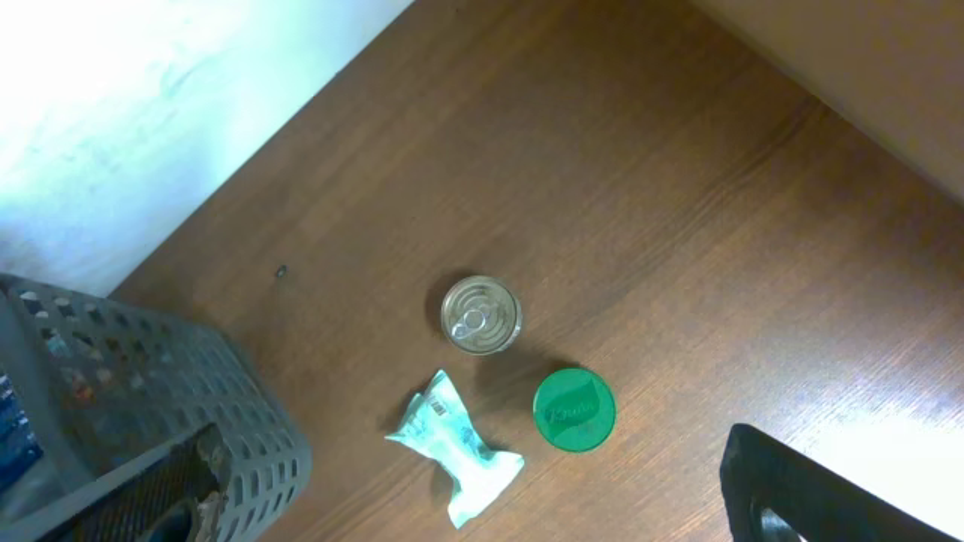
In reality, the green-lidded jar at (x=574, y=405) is 6.4 centimeters wide.
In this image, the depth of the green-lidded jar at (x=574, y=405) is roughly 38.8 centimeters.
